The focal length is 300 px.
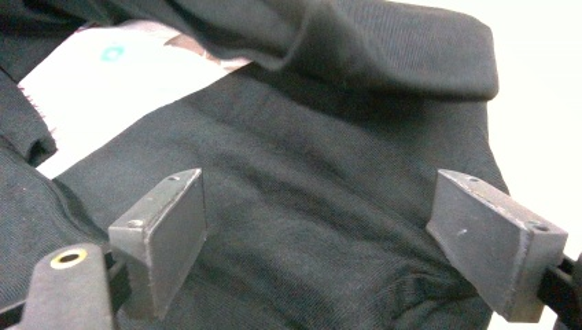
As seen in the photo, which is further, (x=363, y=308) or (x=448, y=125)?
(x=448, y=125)

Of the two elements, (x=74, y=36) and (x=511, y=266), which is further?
(x=74, y=36)

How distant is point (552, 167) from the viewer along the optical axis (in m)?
0.116

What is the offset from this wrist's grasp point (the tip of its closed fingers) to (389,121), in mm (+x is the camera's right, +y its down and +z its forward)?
(29, -23, 1)

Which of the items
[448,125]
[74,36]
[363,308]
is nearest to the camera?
[363,308]

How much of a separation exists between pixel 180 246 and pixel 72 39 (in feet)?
0.574

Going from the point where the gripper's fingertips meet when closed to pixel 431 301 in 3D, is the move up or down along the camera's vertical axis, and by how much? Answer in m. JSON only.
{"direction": "down", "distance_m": 0.031}

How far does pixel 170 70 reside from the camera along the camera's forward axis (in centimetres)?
15.7

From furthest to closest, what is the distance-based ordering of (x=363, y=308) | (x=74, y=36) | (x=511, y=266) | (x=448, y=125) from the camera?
(x=74, y=36) > (x=448, y=125) > (x=363, y=308) > (x=511, y=266)

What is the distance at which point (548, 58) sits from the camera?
14.7 centimetres

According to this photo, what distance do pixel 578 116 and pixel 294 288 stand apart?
0.140 meters

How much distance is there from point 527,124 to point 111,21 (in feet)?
0.746

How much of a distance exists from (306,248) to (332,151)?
0.115 ft

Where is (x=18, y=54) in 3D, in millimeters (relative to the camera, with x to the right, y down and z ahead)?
(-159, -64, 173)

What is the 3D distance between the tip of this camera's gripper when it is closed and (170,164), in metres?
0.060

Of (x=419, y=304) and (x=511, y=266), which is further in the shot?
(x=419, y=304)

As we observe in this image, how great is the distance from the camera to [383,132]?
111 millimetres

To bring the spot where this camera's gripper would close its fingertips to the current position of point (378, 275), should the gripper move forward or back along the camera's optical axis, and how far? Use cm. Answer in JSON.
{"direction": "back", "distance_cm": 2.8}

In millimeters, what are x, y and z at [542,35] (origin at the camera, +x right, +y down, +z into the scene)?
(133, -68, 156)

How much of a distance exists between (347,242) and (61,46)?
0.196 metres

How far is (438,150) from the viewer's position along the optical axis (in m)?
0.104

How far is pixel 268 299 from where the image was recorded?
0.319 ft

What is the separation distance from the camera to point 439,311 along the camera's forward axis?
0.082 meters

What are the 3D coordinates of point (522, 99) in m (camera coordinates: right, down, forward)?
(0.105, -0.030, 0.135)

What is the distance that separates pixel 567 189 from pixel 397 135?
0.067 metres

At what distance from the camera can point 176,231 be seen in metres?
0.068

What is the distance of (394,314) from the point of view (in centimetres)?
8.1
